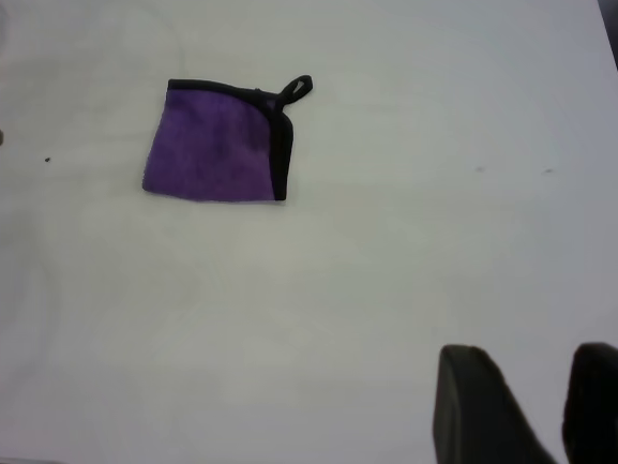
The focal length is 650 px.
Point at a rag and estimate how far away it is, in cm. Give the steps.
Location: (216, 149)
Opposite edges: (154, 138), (292, 138)
Apparent size = 292 - 154 = 138 px
Real size ≈ 11.8 cm
Distance = focal length × real size / apparent size = 650 × 11.8 / 138 = 55.6 cm
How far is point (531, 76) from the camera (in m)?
0.613
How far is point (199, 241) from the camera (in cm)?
51.9
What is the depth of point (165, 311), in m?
0.488
